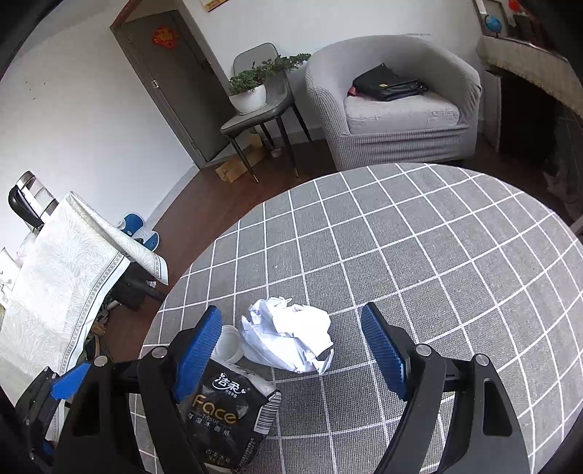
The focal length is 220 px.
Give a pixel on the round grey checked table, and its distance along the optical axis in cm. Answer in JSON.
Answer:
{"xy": [419, 263], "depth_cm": 14.7}

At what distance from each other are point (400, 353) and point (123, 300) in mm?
1414

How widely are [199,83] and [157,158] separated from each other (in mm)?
1022

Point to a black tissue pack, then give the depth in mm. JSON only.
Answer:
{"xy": [226, 419], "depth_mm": 103}

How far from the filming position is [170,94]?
163.4 centimetres

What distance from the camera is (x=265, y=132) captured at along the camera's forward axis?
58.95 inches

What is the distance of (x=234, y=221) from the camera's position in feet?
4.080

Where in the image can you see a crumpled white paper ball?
[288, 337]

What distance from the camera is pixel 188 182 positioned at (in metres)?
2.080

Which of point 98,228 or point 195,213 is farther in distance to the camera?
point 195,213

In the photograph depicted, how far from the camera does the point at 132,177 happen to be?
153.4 centimetres

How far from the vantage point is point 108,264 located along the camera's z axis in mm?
470

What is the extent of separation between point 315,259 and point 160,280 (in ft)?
2.036

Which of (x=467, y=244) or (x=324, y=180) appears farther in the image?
(x=324, y=180)

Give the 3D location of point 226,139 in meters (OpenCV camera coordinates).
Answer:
(-0.766, -1.255, 2.356)

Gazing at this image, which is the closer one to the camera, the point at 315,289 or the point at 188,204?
the point at 315,289

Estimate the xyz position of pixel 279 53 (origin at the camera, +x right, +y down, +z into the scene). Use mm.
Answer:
(-74, -1203, 1017)

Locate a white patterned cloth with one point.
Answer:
(55,277)

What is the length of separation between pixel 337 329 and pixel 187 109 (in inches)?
99.81

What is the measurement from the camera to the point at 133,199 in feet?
5.181

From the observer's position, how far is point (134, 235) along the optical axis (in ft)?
4.809
